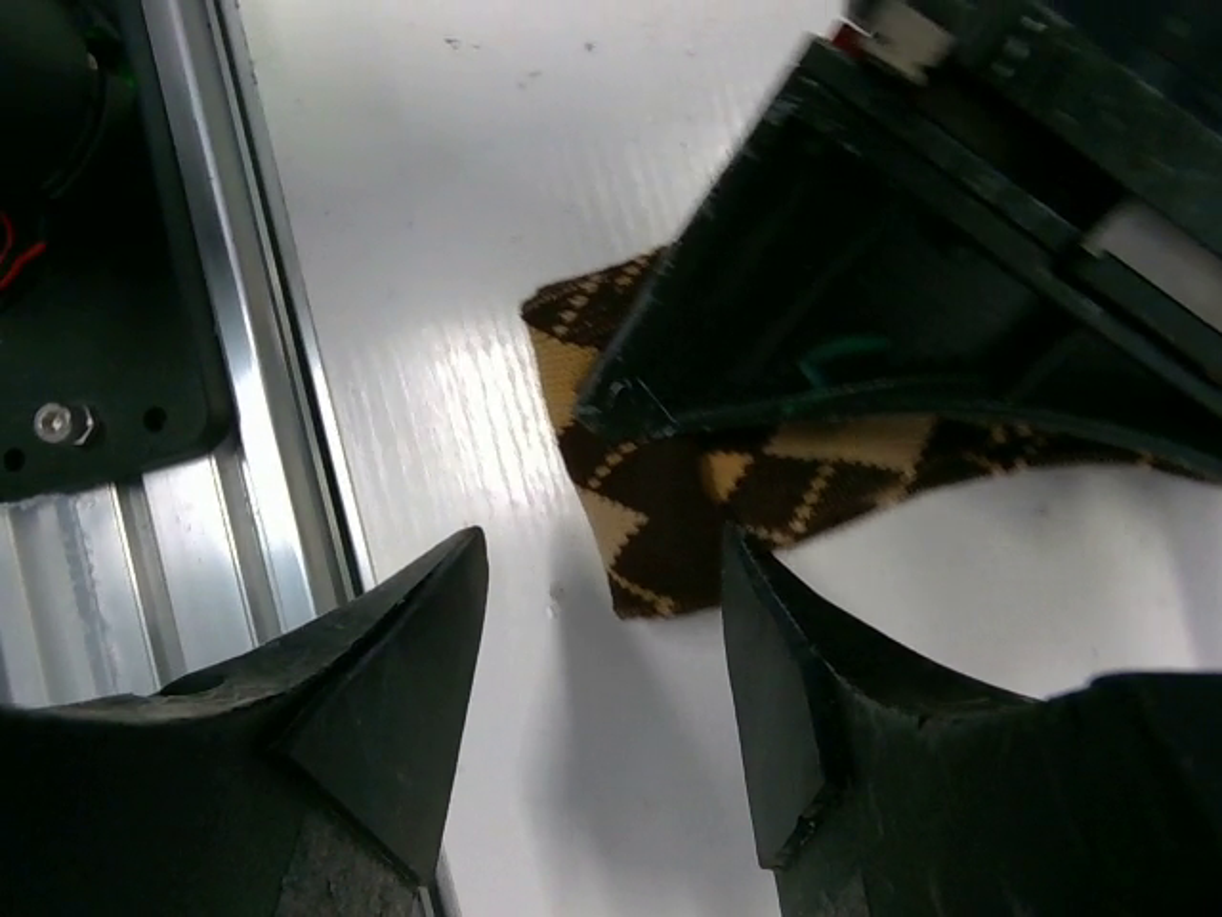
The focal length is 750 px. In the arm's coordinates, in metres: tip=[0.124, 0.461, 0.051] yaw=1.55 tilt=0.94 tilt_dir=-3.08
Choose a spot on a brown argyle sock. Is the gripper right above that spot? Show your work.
Brown argyle sock: at (659, 526)
Going straight down, the gripper lands at: (618, 540)
Offset right in the image: about 0.010 m
Offset up in the image: about 0.003 m
Image right, in the arm's axes = (cos(yaw), sin(yaw)) = (cos(1.55), sin(1.55)) = (0.021, 1.000)
Image up, in the arm's axes = (-sin(yaw), cos(yaw)) = (-1.000, 0.021)
Move = offset right * image right + offset up * image up = 0.010 * (0.021, 1.000) + 0.003 * (-1.000, 0.021) = (-0.003, 0.010) m
Goal = tip + move = (0.124, 0.461) + (-0.003, 0.010) = (0.121, 0.471) m
Length of the move = sqrt((-0.003)^2 + 0.010^2) = 0.010 m
Lined up (within 0.02 m)? 0.010 < 0.02, so yes
